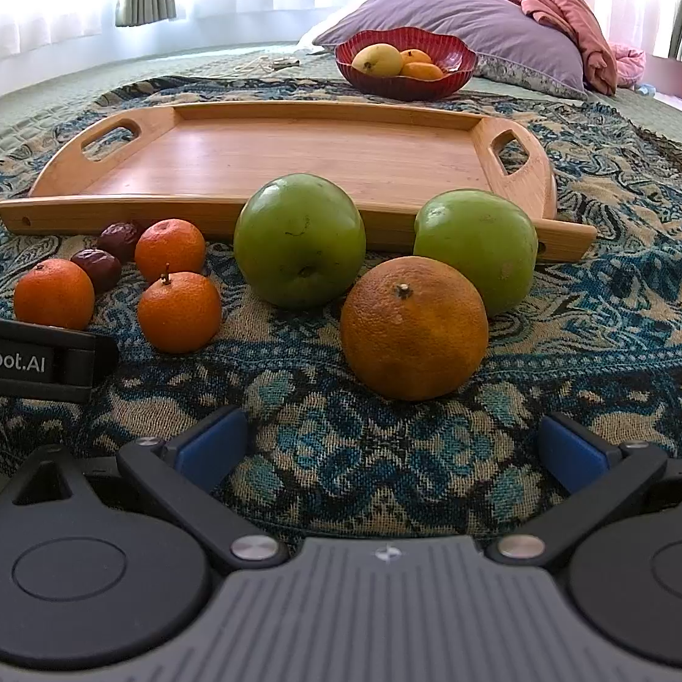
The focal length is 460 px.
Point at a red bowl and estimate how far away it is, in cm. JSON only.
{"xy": [444, 49], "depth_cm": 65.7}
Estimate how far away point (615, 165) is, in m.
0.394
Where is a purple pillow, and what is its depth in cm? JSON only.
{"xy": [516, 49], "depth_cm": 86.2}
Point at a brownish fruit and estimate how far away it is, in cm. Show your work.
Position in the image: (414, 321)
Endpoints: (341, 346), (484, 310)
Size in the image = √((484 - 341)² + (346 - 310)²) = 147 px
Physical size ≈ 4.9 cm
Distance from the camera = focal length · physical size / size in the image = 460 · 4.9 / 147 = 15.3 cm
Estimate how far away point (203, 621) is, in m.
0.041
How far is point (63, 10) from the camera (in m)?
0.994
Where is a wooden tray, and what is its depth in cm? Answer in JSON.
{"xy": [193, 163], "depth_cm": 31.8}
